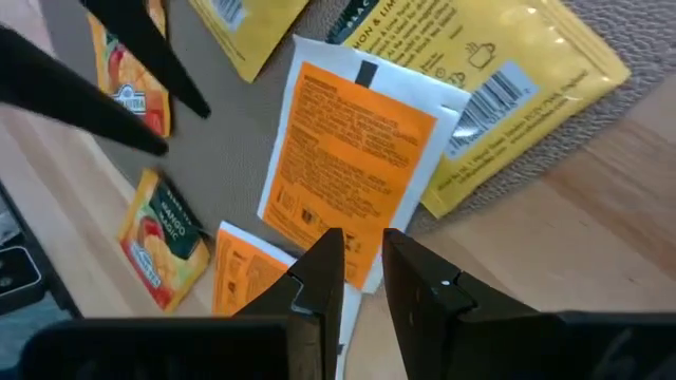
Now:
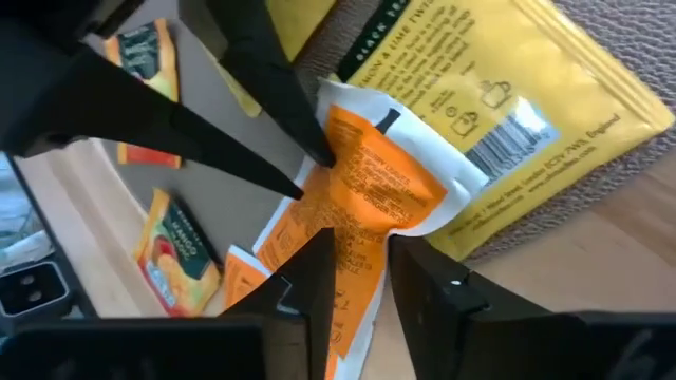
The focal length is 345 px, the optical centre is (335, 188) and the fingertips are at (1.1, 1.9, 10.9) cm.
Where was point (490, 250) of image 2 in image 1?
[477, 202]
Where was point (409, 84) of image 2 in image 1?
[400, 49]
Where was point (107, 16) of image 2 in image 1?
out of view
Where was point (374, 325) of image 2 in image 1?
[363, 298]
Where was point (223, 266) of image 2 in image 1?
[213, 244]
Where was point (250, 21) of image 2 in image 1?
out of view
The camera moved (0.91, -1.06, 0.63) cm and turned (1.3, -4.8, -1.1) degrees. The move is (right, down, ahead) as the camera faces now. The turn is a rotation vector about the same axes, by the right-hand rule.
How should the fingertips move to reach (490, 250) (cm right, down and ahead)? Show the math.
Match in image 1: (477, 202)
Lens distortion: small
Corrected for the turn = (477, 202) rotated by (-1.3, 4.8, 1.1) degrees = (512, 214)
Parallax in y = 214 − 250 = -36 px
Pixels from centre = 214 − 188 = 26 px
Depth = (focal length × move down − pixels from centre × move ahead) / parallax = (345 × (-1.06) − 26 × 0.63) / (-36) = (-365.7 − 16.38) / (-36) = -382.08 / (-36) = 10.6 cm
Right of the camera = (x − centre x) × depth / focal length = (490 − 335) × 10.6 / 345 = 4.8 cm
Down from the camera = (y − centre y) × depth / focal length = (250 − 188) × 10.6 / 345 = 1.9 cm
Offset = (right, down, depth) − fingertips = (4.8, 1.9, 10.6) − (1.1, 1.9, 10.9) = (3.7, 0.0, -0.3) cm
Between the fingers? maybe
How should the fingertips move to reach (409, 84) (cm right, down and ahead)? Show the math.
Match in image 1: (400, 49)
Lens distortion: small
Corrected for the turn = (400, 49) rotated by (-1.3, 4.8, 1.1) degrees = (432, 57)
Parallax in y = 57 − 84 = -27 px
Pixels from centre = 57 − 188 = -131 px
Depth = (focal length × move down − pixels from centre × move ahead) / parallax = (345 × (-1.06) − (-131) × 0.63) / (-27) = (-365.7 − (-82.53)) / (-27) = -283.17 / (-27) = 10.5 cm
Right of the camera = (x − centre x) × depth / focal length = (409 − 335) × 10.5 / 345 = 2.3 cm
Down from the camera = (y − centre y) × depth / focal length = (84 − 188) × 10.5 / 345 = -3.2 cm
Offset = (right, down, depth) − fingertips = (2.3, -3.2, 10.5) − (1.1, 1.9, 10.9) = (1.2, -5.1, -0.4) cm
Between the fingers? no
